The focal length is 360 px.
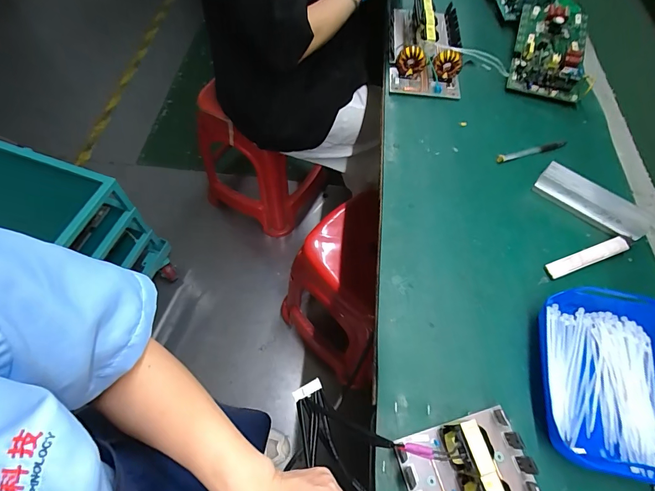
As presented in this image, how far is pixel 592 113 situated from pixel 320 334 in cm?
80.1

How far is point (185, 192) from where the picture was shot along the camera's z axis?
139.8 cm

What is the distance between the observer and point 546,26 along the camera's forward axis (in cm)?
69.0

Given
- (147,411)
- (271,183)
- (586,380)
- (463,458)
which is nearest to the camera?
(147,411)

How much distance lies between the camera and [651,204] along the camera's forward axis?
1.783 ft

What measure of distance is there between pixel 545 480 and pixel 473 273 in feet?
0.79

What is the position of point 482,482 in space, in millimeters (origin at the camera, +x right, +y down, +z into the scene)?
(140, 215, 325)

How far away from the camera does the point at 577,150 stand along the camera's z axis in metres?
0.59

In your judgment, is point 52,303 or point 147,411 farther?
point 147,411

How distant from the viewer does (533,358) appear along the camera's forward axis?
436mm

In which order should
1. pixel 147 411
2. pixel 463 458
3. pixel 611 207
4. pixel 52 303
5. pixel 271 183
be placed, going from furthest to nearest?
pixel 271 183 → pixel 611 207 → pixel 463 458 → pixel 147 411 → pixel 52 303

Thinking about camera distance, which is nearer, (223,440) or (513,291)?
(223,440)

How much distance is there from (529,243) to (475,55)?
387mm

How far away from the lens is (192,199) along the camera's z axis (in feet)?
4.61

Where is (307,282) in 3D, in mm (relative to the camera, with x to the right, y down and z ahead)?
(-47, 88, 859)

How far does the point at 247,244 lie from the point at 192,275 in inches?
9.54

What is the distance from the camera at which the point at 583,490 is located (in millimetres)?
367

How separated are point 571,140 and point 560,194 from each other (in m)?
0.13

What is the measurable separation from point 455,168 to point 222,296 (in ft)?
3.02

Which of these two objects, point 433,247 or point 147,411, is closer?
point 147,411

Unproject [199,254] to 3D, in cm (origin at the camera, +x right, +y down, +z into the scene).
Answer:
(-51.7, 3.5, 145.5)

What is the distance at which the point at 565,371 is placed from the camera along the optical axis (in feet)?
1.40

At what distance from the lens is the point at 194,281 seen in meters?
1.26
